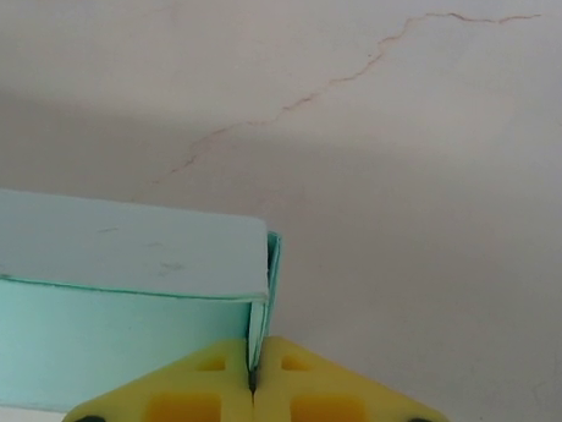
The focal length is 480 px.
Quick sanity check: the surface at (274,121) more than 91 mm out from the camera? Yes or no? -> yes
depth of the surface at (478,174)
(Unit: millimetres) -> about 229 mm
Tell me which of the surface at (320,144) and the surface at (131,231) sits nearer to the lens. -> the surface at (131,231)
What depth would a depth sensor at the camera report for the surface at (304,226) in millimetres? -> about 213 mm
